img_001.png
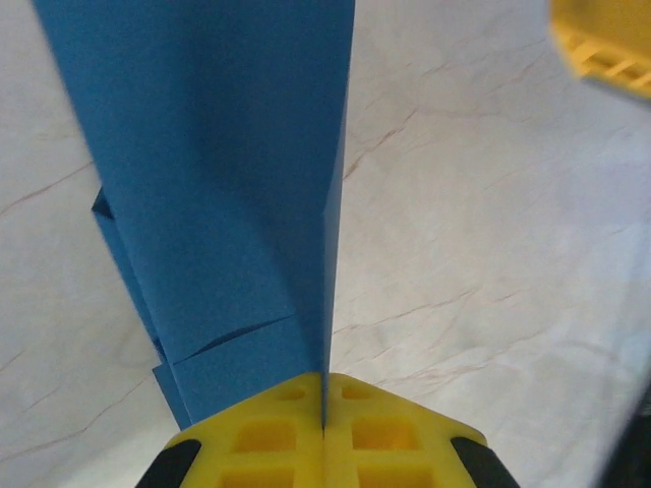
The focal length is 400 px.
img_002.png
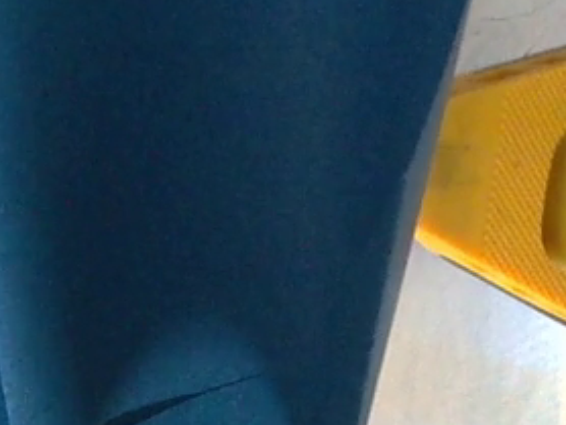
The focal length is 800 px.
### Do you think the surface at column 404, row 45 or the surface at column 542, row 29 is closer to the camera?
the surface at column 404, row 45

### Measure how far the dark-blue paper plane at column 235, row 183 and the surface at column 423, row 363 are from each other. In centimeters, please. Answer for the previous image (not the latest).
approximately 10.6 centimetres

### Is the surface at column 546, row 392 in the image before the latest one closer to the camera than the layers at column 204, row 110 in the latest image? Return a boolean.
false

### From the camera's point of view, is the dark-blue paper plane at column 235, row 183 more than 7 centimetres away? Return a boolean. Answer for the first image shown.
true

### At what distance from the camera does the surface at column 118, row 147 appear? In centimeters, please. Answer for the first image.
approximately 10.0 centimetres

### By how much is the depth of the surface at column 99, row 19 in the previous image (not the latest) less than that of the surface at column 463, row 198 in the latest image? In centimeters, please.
2.9 centimetres

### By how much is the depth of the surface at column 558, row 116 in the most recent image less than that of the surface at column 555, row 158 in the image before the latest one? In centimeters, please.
10.4 centimetres

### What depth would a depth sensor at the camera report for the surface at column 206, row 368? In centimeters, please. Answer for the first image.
approximately 11.3 centimetres

